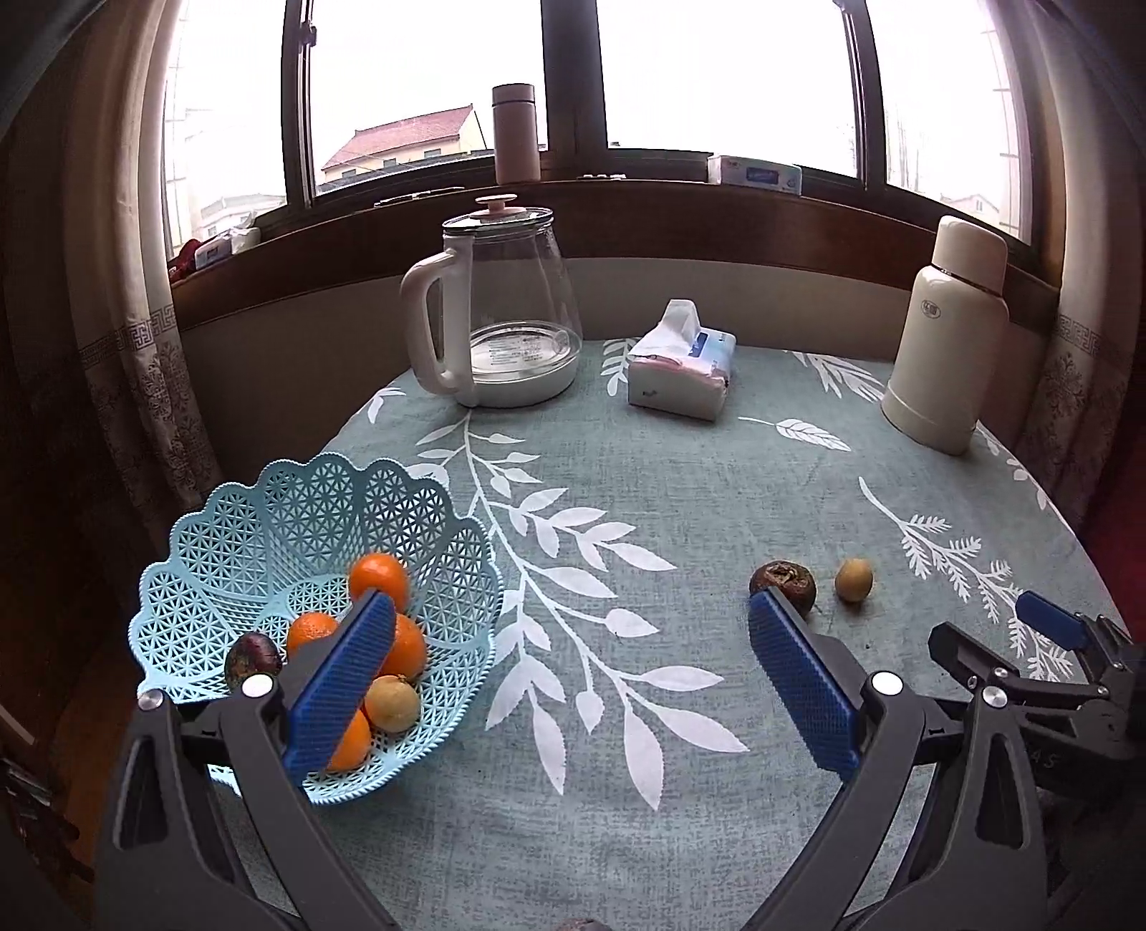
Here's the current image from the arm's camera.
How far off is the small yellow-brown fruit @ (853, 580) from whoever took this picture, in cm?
About 22.1 cm.
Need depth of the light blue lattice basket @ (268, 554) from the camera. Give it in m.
About 0.239 m.
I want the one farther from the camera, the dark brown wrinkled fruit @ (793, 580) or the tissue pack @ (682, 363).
The tissue pack, it's more distant.
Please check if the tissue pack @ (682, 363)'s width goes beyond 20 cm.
No.
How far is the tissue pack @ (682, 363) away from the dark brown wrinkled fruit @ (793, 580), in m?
approx 0.234 m
